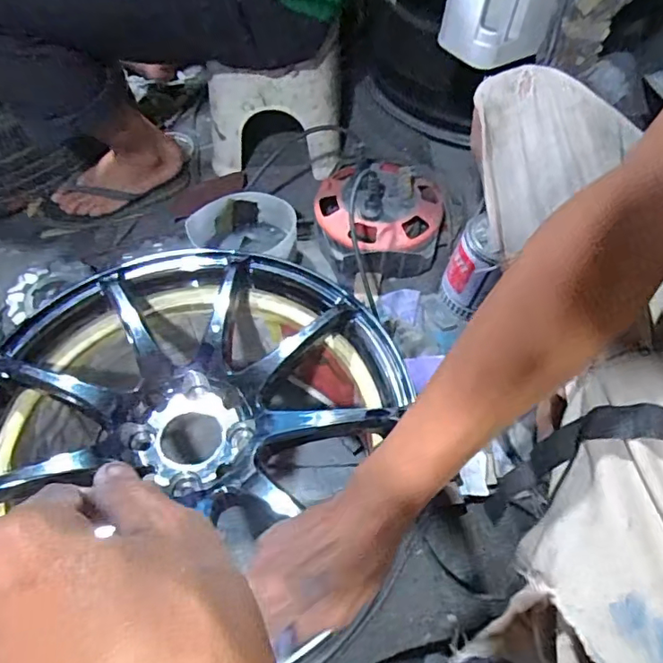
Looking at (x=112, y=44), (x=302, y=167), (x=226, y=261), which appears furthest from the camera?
(x=302, y=167)

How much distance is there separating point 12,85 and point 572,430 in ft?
2.521

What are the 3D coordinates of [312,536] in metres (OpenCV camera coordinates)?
(-0.013, 0.139, 0.369)

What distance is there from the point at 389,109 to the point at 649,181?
0.929 metres

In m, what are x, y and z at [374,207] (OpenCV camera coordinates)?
(0.064, -0.186, 0.815)

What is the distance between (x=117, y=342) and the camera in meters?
0.643

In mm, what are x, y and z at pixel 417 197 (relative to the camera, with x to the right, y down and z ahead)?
(131, -206, 836)

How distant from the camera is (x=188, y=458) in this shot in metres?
0.691

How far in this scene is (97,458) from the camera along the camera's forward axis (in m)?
0.498

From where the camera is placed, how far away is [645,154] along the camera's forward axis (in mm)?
284

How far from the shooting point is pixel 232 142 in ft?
3.090

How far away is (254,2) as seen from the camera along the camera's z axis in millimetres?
704

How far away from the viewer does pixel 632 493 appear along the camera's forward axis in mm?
331

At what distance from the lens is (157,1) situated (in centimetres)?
65.5

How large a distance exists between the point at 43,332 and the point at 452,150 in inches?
31.47

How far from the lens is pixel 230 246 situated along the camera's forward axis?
86.0 cm

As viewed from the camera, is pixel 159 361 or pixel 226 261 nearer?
pixel 159 361

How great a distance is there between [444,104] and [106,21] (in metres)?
0.618

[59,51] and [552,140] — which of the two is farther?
[59,51]

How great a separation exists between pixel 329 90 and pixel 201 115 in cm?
32.3

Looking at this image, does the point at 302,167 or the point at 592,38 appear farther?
the point at 302,167

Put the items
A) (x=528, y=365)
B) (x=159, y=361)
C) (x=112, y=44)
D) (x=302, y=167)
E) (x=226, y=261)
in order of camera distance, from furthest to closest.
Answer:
(x=302, y=167)
(x=112, y=44)
(x=226, y=261)
(x=159, y=361)
(x=528, y=365)

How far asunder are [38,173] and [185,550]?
90.9 cm
